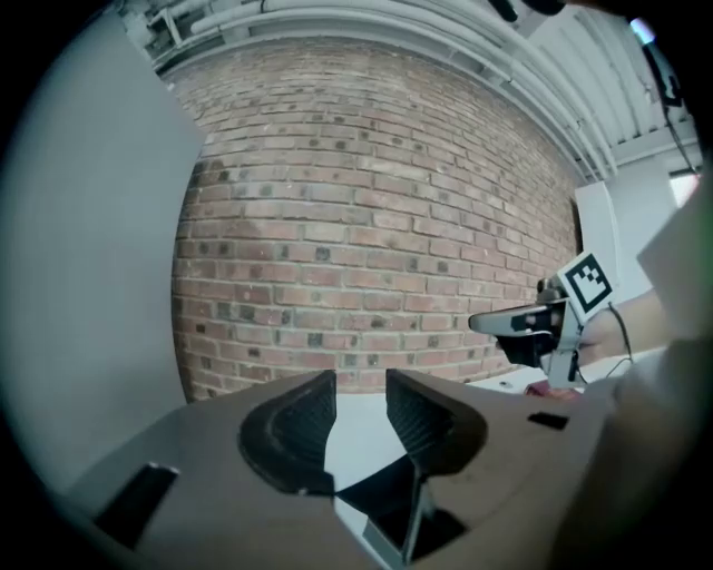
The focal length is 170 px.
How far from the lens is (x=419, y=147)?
1.549 feet

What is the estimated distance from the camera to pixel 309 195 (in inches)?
17.05

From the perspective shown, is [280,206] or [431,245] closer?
[280,206]

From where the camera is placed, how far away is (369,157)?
451 mm

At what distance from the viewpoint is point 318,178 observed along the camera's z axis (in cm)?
43.4

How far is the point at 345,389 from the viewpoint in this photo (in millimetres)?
461

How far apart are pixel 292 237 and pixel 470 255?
1.877 feet

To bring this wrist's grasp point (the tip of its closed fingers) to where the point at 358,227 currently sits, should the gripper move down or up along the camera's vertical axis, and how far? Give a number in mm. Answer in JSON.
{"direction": "up", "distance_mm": 217}

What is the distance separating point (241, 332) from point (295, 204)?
1.312ft

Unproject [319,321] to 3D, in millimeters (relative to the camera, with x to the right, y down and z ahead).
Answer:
(-110, 98, 448)

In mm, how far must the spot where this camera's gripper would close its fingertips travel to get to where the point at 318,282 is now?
361

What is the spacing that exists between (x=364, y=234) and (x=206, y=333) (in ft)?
1.864

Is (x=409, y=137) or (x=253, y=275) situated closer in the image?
(x=253, y=275)

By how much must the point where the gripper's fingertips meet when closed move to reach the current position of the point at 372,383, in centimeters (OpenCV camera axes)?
(3.4, 24.9, 36.3)

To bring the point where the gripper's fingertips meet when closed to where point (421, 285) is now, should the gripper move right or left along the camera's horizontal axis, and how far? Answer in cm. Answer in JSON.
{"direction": "right", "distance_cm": 18.0}

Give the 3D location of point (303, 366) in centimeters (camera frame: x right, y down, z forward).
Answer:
(-16.1, 23.5, 44.3)

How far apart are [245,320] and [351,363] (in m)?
0.330

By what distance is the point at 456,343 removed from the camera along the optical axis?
511 millimetres

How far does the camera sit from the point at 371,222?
462 millimetres

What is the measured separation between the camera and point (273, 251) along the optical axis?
425mm

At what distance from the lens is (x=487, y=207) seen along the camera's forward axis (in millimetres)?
519

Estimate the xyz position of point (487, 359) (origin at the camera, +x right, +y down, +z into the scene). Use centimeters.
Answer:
(50.8, 29.1, 53.8)

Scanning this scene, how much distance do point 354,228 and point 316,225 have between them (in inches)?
4.15

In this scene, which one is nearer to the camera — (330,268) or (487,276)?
(330,268)

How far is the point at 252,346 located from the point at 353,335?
29.9cm
